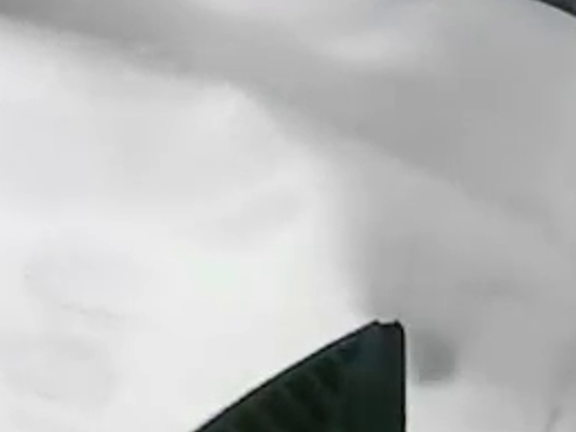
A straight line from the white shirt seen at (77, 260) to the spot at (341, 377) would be 5 centimetres long.
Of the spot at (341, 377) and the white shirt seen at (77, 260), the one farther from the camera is the white shirt seen at (77, 260).
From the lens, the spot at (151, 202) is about 15 centimetres away.
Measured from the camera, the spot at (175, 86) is 14 centimetres away.
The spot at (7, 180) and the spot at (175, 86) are 3 centimetres apart.
